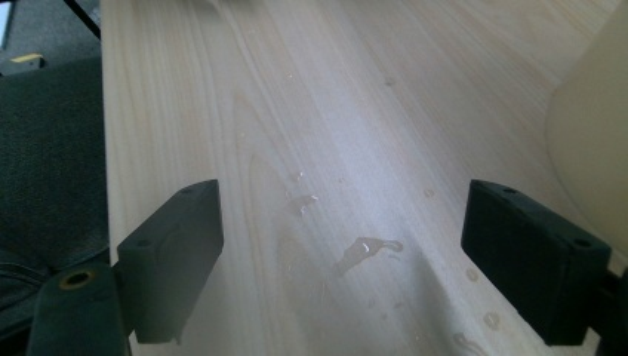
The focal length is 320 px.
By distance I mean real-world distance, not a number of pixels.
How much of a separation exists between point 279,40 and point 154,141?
0.312 ft

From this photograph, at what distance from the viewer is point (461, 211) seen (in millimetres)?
136

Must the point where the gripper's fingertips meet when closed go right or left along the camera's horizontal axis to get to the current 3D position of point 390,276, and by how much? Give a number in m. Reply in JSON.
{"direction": "right", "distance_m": 0.021}

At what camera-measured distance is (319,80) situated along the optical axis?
0.178 meters

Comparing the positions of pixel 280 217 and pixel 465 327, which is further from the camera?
pixel 280 217

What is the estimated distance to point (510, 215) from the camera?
7.7 centimetres

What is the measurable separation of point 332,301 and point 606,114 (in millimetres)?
123

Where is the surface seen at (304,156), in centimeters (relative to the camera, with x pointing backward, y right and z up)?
(-15.5, -0.4, 1.1)

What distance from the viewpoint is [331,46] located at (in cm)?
19.2

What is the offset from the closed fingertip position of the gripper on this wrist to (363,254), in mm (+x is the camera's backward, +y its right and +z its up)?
(-18, 12, -22)

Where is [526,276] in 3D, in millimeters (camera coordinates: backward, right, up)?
(-72, 48, -22)

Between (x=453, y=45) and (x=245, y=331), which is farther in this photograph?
(x=453, y=45)

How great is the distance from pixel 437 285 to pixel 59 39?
1.712 metres

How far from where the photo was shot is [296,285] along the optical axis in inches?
4.94

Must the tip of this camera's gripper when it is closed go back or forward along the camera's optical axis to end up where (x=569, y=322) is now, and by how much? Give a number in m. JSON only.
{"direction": "back", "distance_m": 0.048}

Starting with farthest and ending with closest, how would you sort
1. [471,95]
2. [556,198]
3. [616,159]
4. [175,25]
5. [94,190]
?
1. [94,190]
2. [175,25]
3. [471,95]
4. [556,198]
5. [616,159]

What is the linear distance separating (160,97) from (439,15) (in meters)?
0.175

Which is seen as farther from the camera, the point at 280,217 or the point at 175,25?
the point at 175,25

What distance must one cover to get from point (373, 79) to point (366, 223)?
84mm

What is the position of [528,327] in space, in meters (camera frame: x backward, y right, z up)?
(-0.113, 0.077, -0.053)

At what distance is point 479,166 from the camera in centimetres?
14.6

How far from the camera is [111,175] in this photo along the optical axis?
0.512 ft

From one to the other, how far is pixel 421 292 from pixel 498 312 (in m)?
0.028

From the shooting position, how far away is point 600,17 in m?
0.188

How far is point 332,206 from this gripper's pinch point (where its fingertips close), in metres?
0.029

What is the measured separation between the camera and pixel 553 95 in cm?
16.2

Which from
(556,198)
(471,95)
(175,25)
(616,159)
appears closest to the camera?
(616,159)
